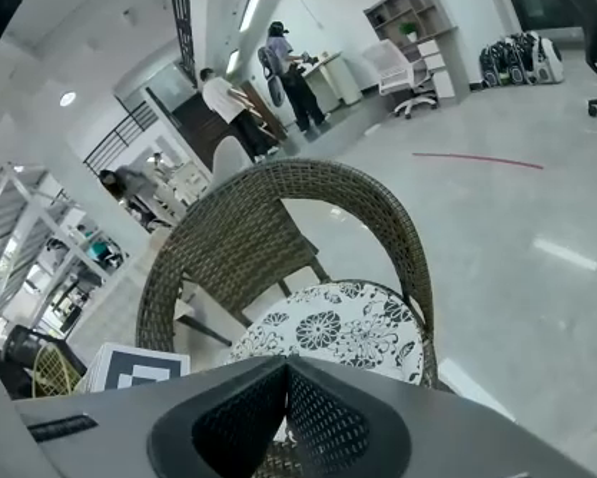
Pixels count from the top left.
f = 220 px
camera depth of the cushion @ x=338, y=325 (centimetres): 35.0
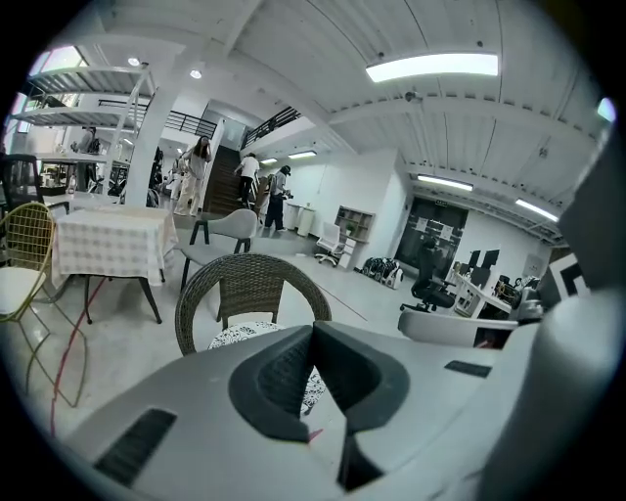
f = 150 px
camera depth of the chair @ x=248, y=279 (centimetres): 56.1
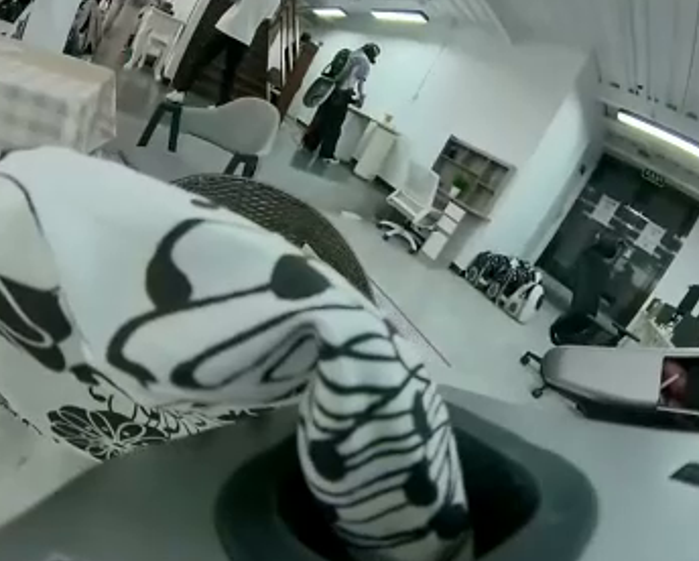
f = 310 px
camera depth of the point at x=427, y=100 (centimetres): 331.3
